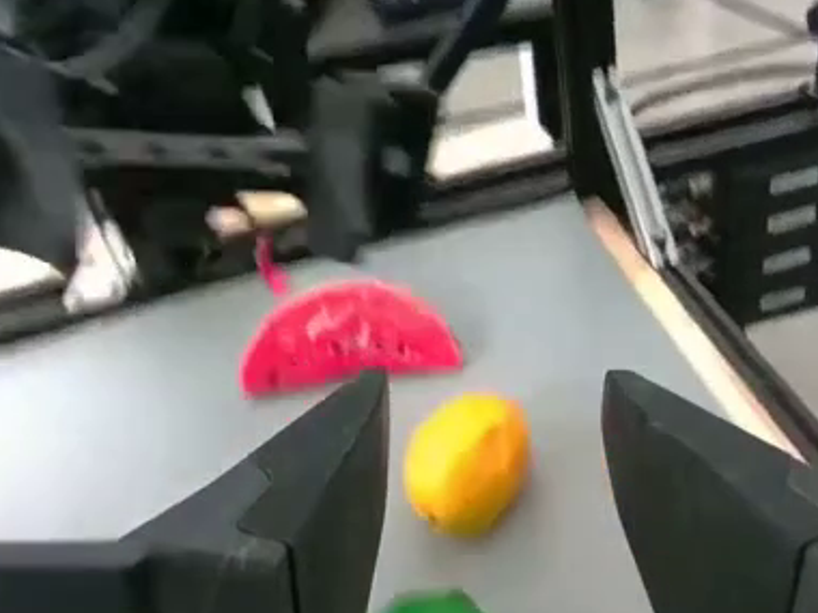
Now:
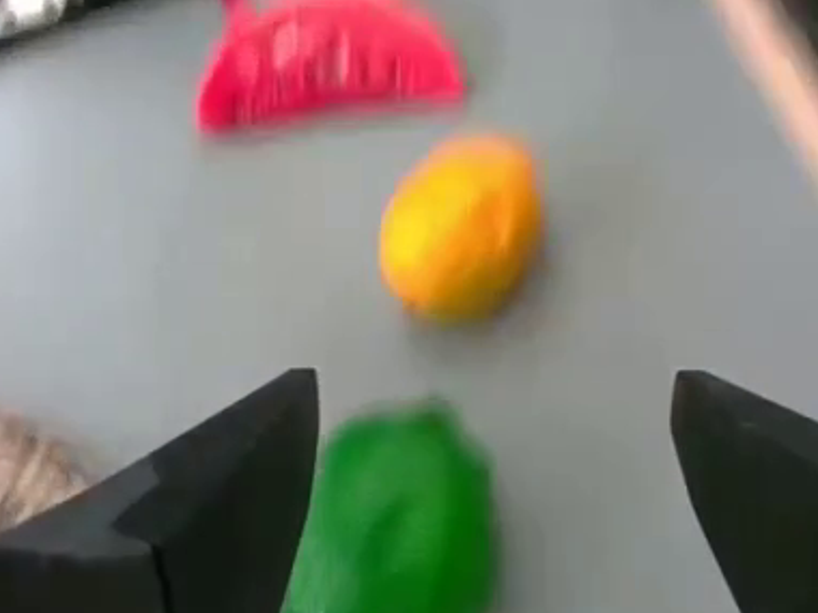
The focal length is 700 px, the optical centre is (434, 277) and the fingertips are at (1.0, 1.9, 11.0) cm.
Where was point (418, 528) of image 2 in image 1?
out of view
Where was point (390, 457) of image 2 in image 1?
out of view
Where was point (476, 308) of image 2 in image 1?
[482, 523]
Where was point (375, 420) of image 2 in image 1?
[411, 601]
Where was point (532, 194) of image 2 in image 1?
[523, 431]
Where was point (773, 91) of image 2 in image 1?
[690, 353]
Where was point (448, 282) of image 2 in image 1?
[464, 496]
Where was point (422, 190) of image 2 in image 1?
[440, 426]
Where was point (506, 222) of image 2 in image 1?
[506, 450]
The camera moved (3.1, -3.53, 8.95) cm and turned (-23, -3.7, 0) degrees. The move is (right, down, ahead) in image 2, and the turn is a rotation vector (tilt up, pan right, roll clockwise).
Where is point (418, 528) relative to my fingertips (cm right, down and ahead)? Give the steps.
Same point in image 1: out of view, so can't triangulate
Estimated depth ≈ 19.4 cm
Right of the camera = (x - centre x) * depth / focal length = (418 - 434) * 19.4 / 700 = -0.4 cm
Down from the camera = (y - centre y) * depth / focal length = (528 - 277) * 19.4 / 700 = 7.0 cm
From the fingertips = (right, down, depth) - fingertips = (-0.4, 7.0, 19.4) - (1.0, 1.9, 11.0) = (-1.4, 5.1, 8.4) cm
Between the fingers? no
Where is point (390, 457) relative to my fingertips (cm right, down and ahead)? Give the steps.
Same point in image 1: out of view, so can't triangulate
Estimated depth ≈ 20.9 cm
Right of the camera = (x - centre x) * depth / focal length = (390 - 434) * 20.9 / 700 = -1.3 cm
Down from the camera = (y - centre y) * depth / focal length = (457 - 277) * 20.9 / 700 = 5.4 cm
From the fingertips = (right, down, depth) - fingertips = (-1.3, 5.4, 20.9) - (1.0, 1.9, 11.0) = (-2.3, 3.5, 9.9) cm
Between the fingers? no
